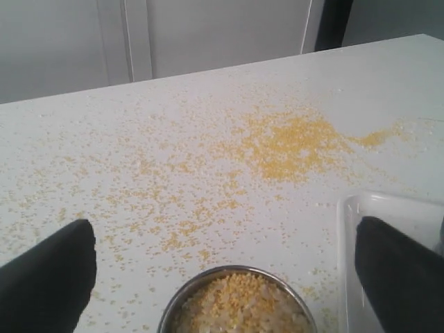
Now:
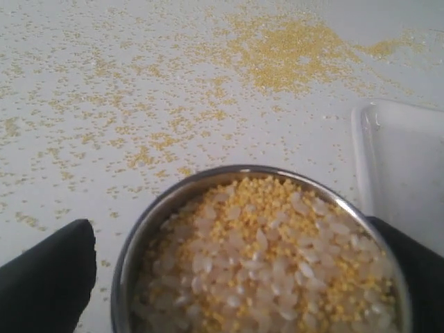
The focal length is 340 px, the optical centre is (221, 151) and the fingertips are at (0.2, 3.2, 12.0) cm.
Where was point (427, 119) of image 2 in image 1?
[402, 206]
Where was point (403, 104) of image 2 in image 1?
[381, 193]
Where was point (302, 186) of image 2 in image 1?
[269, 280]
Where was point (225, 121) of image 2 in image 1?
[236, 210]
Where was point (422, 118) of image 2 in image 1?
[398, 206]
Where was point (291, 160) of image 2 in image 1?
[287, 243]
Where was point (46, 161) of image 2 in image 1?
[104, 247]
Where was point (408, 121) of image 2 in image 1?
[386, 208]
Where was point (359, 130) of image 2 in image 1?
[341, 218]
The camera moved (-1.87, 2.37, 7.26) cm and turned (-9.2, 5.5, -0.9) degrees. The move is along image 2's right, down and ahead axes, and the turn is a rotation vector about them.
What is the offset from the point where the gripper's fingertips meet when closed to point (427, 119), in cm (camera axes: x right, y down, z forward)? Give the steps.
Match in image 1: (402, 206)
Lens distortion: small
Corrected for the turn = (402, 206) rotated by (9.2, -5.5, 0.9) degrees = (360, 152)
Disparity in x = 360 − 427 = -67 px
Pixels from centre = 360 − 221 = 139 px
Depth = (focal length × move right − pixels from centre × move ahead) / disparity = (340 × (-1.87) − 139 × 7.26) / (-67) = (-635.8 − 1009.14) / (-67) = -1644.94 / (-67) = 24.6 cm
Right of the camera ≈ 14.7 cm
Down from the camera ≈ -2.2 cm
From the fingertips = (right, down, depth) − fingertips = (14.7, -2.2, 24.6) − (0.2, 3.2, 12.0) = (14.5, -5.4, 12.6) cm
Would the fingertips close on that exact spot? no
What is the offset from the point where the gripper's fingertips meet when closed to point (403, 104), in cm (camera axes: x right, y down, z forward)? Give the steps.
Match in image 1: (381, 193)
Lens distortion: small
Corrected for the turn = (381, 193) rotated by (9.2, -5.5, 0.9) degrees = (342, 140)
Disparity in x = 342 − 403 = -61 px
Pixels from centre = 342 − 221 = 121 px
Depth = (focal length × move right − pixels from centre × move ahead) / disparity = (340 × (-1.87) − 121 × 7.26) / (-61) = (-635.8 − 878.46) / (-61) = -1514.26 / (-61) = 24.8 cm
Right of the camera ≈ 13.1 cm
Down from the camera ≈ -3.4 cm
From the fingertips = (right, down, depth) − fingertips = (13.1, -3.4, 24.8) − (0.2, 3.2, 12.0) = (12.9, -6.6, 12.8) cm
Would the fingertips close on that exact spot? no
